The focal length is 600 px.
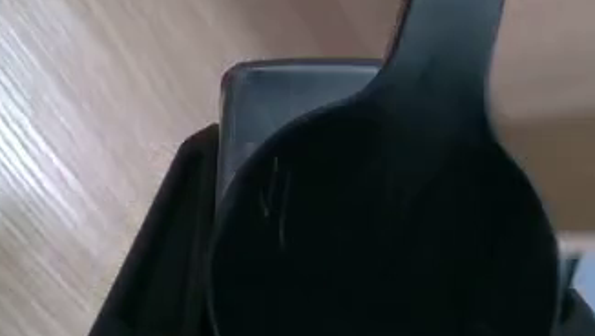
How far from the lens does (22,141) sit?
0.743 ft

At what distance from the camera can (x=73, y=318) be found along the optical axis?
25.0 centimetres

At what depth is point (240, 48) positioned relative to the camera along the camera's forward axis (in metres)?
0.292

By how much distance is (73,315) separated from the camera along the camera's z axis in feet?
0.820
